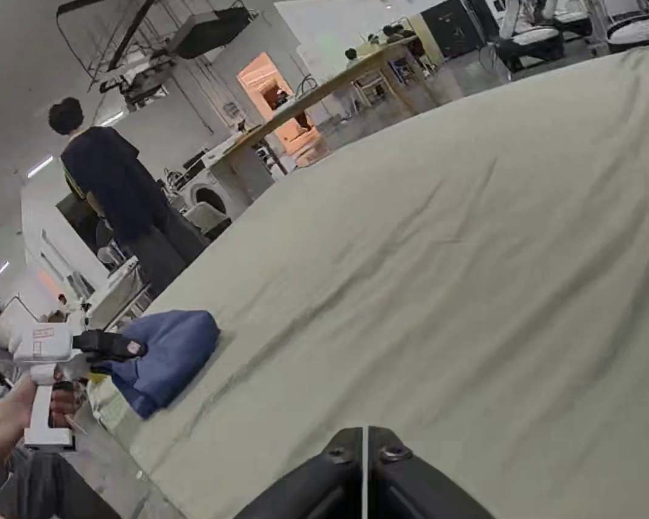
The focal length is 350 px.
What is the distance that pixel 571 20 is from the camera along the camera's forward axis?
279.4 cm

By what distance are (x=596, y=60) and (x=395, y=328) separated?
94.0cm

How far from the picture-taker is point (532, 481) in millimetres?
128

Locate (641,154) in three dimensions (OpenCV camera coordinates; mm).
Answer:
(343, -127, 260)

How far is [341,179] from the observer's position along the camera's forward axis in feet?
2.900

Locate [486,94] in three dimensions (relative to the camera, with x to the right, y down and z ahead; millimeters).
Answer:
(451, -488, 853)

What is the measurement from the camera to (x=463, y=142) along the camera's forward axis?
1.955 feet

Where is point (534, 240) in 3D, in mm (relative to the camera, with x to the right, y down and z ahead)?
(187, -20, 271)

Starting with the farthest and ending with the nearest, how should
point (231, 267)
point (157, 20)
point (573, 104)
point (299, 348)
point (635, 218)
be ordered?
point (157, 20)
point (231, 267)
point (573, 104)
point (299, 348)
point (635, 218)

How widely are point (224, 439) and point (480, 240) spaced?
0.321 meters

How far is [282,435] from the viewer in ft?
0.861

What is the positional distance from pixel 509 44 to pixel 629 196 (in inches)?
142.36

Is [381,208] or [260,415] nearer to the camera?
[260,415]

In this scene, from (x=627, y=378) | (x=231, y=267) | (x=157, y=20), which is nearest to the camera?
(x=627, y=378)

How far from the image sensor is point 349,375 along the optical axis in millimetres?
278

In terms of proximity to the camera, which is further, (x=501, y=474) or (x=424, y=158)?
(x=424, y=158)

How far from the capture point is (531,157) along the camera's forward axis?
1.316ft

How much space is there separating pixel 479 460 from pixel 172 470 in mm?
311

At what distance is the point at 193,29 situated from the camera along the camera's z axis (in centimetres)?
547.6

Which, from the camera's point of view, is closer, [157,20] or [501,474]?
[501,474]

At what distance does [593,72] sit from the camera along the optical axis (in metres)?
0.564

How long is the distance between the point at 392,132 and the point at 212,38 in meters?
7.153

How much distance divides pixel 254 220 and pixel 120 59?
664.5 centimetres
